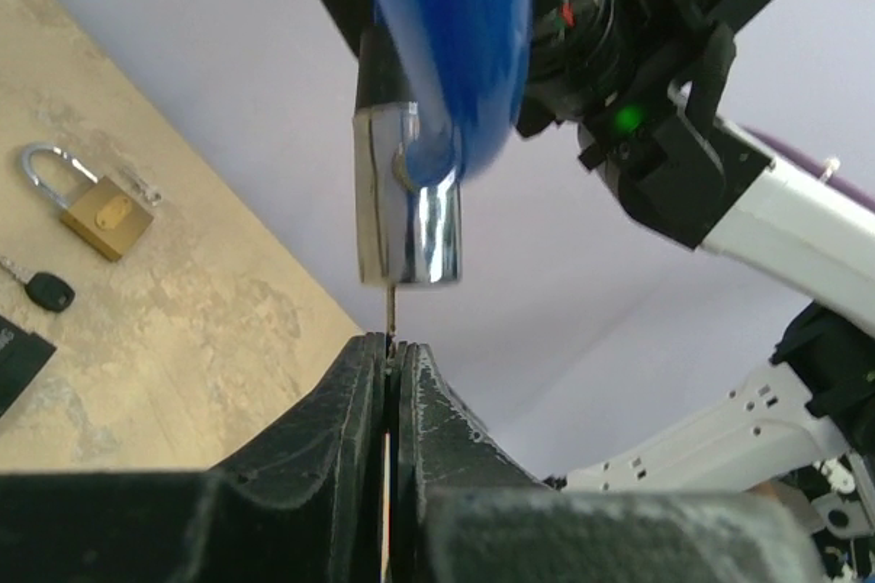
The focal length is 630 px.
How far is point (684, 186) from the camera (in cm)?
29.0
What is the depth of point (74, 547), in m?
0.031
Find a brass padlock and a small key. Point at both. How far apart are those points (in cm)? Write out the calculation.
Brass padlock: at (106, 216), depth: about 46.8 cm
Small key: at (47, 289), depth: about 39.7 cm
Gap across the image: about 5.0 cm
Depth gap = 46.8 - 39.7 = 7.1 cm
Total distance = sqrt(gap across the image^2 + depth gap^2) = sqrt(5.0^2 + 7.1^2) = 8.7 cm
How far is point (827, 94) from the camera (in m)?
0.625
